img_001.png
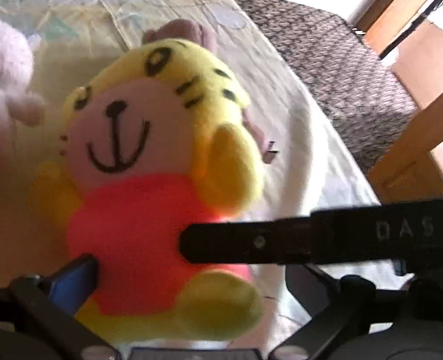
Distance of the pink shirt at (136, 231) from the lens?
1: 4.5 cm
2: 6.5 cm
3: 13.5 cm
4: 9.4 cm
3: 13.5 cm
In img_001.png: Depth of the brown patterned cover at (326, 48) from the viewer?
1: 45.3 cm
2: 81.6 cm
2: 81.6 cm
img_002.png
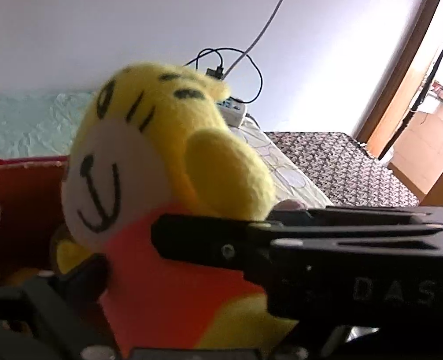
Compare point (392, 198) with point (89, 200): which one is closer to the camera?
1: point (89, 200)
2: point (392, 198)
1: point (89, 200)
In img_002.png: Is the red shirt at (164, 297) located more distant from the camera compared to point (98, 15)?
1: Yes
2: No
2: No
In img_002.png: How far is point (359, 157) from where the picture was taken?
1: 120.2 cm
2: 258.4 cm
1: 120.2 cm
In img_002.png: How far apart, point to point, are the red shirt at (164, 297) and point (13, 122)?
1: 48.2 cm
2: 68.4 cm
1: 48.2 cm
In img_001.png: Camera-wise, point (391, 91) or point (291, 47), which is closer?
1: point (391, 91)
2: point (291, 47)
2: point (291, 47)
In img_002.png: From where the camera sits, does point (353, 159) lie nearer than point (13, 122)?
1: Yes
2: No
2: No
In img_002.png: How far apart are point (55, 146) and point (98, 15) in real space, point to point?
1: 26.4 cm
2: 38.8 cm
1: 26.4 cm
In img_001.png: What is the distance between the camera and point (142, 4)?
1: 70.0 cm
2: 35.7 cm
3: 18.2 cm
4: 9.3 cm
2: 35.7 cm
